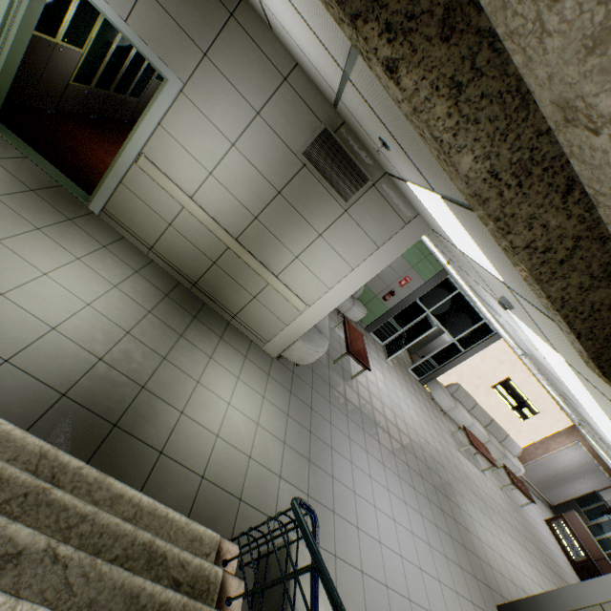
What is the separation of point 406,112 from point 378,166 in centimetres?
312

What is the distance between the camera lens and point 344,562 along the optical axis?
374 centimetres

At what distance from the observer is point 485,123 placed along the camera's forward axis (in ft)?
3.45

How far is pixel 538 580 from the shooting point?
26.4ft

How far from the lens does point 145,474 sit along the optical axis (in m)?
2.74

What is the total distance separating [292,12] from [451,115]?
63.1 inches

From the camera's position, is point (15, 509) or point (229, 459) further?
point (229, 459)

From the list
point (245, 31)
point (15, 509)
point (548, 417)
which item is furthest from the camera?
point (548, 417)

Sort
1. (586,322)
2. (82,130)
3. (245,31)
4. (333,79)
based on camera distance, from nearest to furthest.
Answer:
(586,322) → (333,79) → (245,31) → (82,130)

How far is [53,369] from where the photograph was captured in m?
2.72

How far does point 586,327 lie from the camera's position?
4.59 ft

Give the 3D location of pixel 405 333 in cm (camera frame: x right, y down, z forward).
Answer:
(353, 100, 1080)

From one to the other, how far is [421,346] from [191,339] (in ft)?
39.4

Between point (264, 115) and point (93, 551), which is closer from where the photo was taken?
point (93, 551)

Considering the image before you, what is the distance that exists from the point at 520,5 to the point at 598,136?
43cm

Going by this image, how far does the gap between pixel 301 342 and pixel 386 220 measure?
2.42 metres

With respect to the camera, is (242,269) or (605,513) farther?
(605,513)

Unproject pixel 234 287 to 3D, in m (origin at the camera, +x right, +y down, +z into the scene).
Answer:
(-1.14, -0.28, 4.88)

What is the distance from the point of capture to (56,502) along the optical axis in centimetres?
193

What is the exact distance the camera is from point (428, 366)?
1166cm

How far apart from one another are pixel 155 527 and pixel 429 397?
11.0 m

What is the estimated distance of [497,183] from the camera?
3.74ft

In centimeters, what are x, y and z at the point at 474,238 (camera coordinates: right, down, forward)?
(123, -49, 222)
